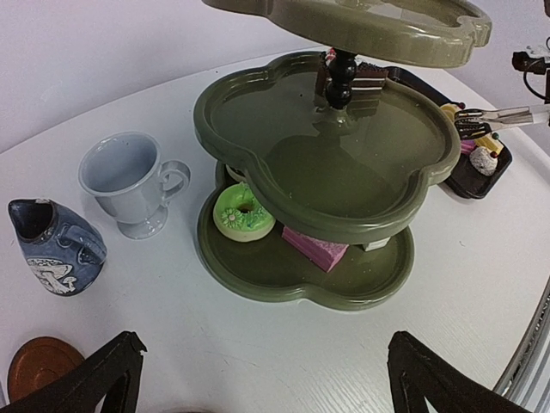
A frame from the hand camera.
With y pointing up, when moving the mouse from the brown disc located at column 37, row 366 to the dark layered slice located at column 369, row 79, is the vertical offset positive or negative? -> positive
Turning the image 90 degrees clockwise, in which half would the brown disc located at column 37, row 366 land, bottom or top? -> top
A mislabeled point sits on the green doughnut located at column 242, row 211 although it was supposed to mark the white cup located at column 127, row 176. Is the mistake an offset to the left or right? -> right
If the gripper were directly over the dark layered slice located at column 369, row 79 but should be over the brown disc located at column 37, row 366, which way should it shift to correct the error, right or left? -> left
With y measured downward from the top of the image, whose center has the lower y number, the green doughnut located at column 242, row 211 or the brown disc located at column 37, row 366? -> the green doughnut
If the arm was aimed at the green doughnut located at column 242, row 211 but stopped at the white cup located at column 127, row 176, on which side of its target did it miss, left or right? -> left
